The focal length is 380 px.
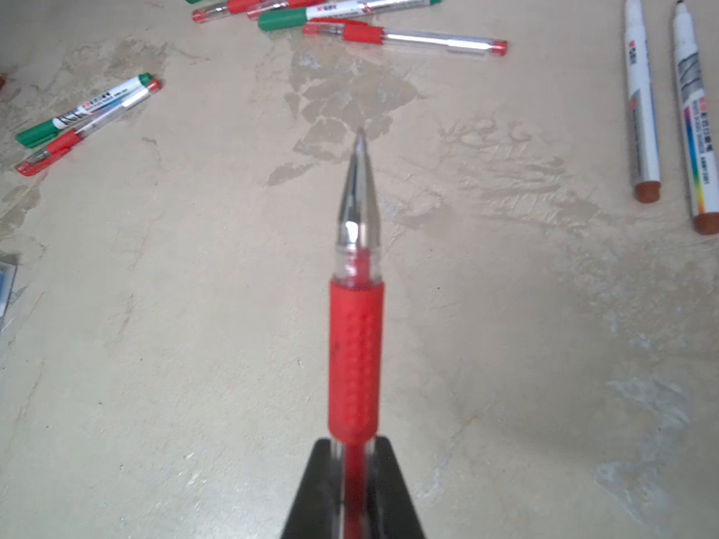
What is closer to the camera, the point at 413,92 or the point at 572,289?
the point at 572,289

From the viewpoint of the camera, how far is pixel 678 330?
0.181 meters

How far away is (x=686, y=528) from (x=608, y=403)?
0.161 feet

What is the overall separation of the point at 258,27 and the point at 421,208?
211mm

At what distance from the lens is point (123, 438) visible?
0.239 m

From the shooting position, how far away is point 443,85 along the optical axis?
0.803ft

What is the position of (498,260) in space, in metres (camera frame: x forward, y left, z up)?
(0.209, -0.076, 0.005)

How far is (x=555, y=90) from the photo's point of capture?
0.736 feet

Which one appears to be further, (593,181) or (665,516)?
(593,181)

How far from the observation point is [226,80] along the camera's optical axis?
0.296 meters

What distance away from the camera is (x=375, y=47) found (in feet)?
0.874

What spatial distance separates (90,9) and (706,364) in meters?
0.562

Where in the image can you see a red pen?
[355, 349]

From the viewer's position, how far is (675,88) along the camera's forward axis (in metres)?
0.208

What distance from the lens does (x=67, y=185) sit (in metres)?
0.312

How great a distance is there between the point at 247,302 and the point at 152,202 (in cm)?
11.7

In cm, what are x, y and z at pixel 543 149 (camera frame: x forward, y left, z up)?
(21.8, -10.6, 6.5)

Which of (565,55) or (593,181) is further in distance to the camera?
(565,55)
